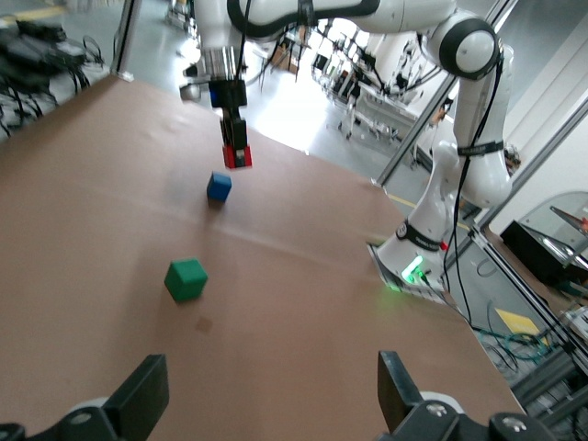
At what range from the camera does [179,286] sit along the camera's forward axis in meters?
0.611

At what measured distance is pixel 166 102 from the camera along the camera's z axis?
1375 millimetres

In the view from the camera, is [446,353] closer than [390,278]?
Yes

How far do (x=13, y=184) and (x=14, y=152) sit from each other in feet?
0.386

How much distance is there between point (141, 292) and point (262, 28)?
19.71 inches

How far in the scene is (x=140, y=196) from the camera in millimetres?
813

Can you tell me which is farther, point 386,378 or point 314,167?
point 314,167

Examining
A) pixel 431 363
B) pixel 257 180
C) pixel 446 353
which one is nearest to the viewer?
pixel 431 363

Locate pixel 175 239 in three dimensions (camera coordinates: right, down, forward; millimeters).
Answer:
(-258, 31, 751)

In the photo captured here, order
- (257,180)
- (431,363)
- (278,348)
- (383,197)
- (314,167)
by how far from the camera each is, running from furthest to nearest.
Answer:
(383,197), (314,167), (257,180), (431,363), (278,348)

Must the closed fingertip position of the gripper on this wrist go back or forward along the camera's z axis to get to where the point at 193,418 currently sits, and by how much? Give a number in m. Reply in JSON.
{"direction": "forward", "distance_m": 0.312}

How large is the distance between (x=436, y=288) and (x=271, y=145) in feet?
2.869

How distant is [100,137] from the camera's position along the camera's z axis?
3.087ft

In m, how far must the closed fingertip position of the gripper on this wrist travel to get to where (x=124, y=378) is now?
0.410

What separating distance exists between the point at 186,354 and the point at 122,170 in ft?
1.724

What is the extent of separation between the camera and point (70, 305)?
1.721 ft

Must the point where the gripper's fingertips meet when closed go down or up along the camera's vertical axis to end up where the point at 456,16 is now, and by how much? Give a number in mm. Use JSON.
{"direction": "up", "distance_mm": 473}

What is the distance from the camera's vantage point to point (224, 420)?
0.492 m

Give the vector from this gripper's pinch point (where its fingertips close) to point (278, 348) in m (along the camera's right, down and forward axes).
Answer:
(-0.023, 0.161, 0.476)

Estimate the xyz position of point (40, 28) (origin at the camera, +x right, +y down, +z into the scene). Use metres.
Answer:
(-0.848, -0.652, 1.171)

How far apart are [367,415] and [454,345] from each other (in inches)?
16.37

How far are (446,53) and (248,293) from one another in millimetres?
625

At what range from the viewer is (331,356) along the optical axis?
0.683 m

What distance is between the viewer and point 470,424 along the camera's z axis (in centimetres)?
10.4

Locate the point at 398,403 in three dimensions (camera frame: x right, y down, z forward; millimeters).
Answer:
(34, 60, 118)

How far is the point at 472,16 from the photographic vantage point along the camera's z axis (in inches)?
27.14

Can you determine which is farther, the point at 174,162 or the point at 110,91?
the point at 110,91
